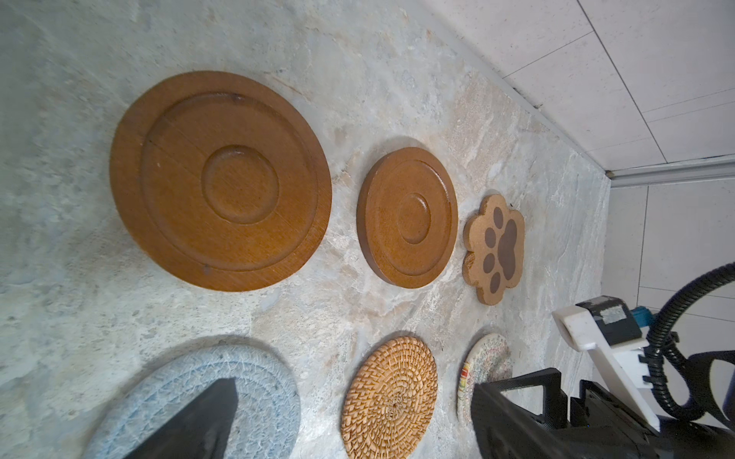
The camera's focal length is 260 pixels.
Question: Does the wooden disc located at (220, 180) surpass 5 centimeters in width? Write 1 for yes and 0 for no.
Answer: 1

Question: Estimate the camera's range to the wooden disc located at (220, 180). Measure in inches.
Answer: 6 inches

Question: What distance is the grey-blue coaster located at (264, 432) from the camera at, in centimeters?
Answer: 16 centimeters

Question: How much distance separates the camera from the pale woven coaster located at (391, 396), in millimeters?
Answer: 222 millimeters

